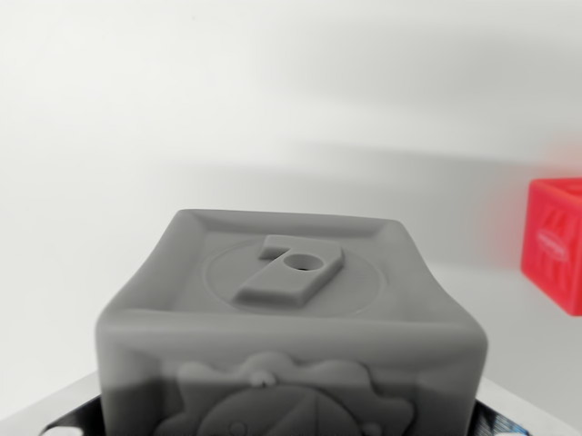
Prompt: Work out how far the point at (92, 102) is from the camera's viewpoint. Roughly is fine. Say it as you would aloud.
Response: Nine inches

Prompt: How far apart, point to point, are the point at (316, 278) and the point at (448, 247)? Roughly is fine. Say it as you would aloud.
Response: Seven inches

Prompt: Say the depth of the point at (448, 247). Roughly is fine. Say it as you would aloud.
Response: Ten inches

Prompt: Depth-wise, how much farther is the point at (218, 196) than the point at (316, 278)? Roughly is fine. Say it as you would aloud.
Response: Six inches

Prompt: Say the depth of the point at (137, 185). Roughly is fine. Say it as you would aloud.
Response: Ten inches

